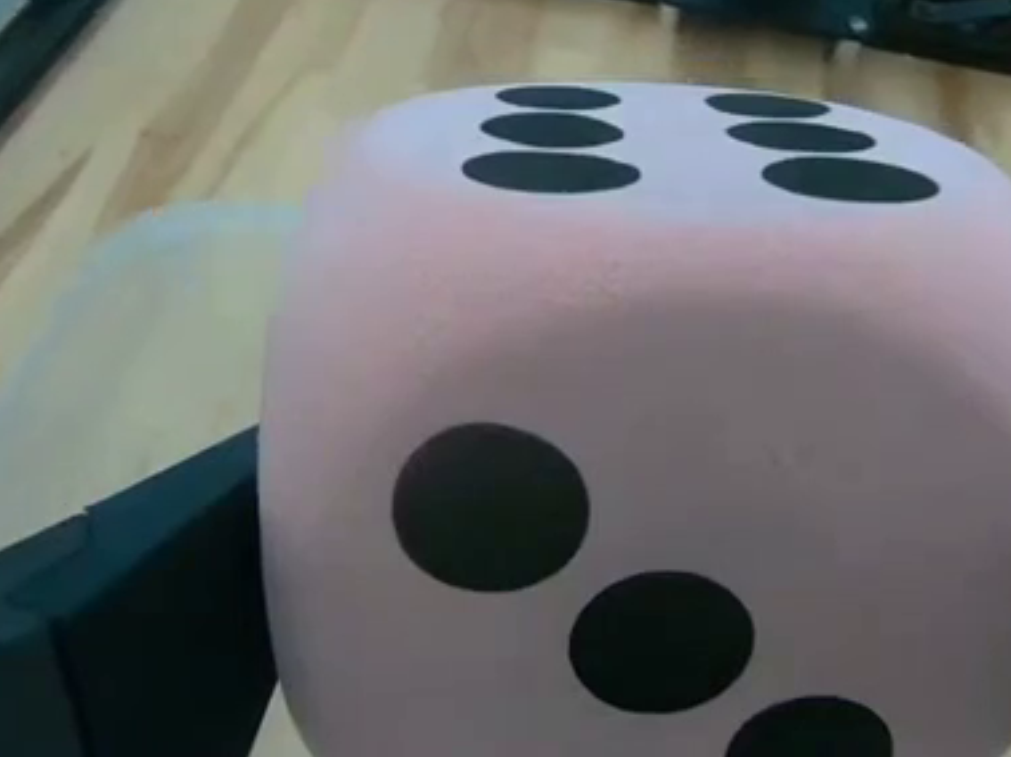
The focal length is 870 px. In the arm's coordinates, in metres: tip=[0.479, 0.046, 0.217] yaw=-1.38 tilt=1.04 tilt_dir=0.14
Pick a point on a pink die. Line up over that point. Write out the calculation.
Pink die: pixel (683, 450)
Going straight down, the gripper lands at: (665, 440)
Offset right in the picture ≈ -0.005 m (measured in the arm's xy plane; from this camera angle, the point appears right of the landing spot)
Offset up in the picture ≈ -0.020 m
Picture right, in the arm's axes = (cos(yaw), sin(yaw)) = (cos(-1.38), sin(-1.38)) = (0.190, -0.982)
Picture up, in the arm's axes = (-sin(yaw), cos(yaw)) = (0.982, 0.190)
Move = offset right · picture right + offset up · picture up = -0.005 · (0.190, -0.982) + (-0.020) · (0.982, 0.190) = (-0.021, 0.001) m
Target = tip + move = (0.479, 0.046) + (-0.021, 0.001) = (0.458, 0.047) m
Length of the move = √((-0.021)² + 0.001²) = 0.021 m
Lined up before moving (within 0.02 m)? 0.021 ≥ 0.02, so no
